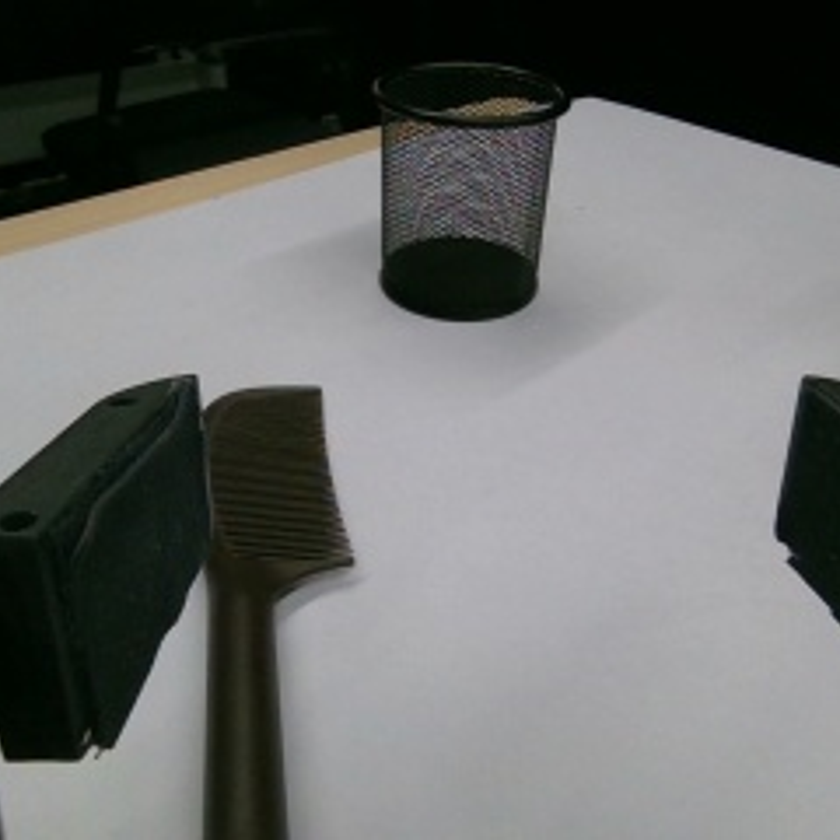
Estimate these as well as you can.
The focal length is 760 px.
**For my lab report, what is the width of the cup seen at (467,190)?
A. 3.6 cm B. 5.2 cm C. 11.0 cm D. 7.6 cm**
D

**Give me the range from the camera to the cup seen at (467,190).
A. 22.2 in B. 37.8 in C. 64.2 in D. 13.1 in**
D

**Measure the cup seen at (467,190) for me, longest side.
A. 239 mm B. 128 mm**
B

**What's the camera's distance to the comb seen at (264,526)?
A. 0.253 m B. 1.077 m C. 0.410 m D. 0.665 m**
A

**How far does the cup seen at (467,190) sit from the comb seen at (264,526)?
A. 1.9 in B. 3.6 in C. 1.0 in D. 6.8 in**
D

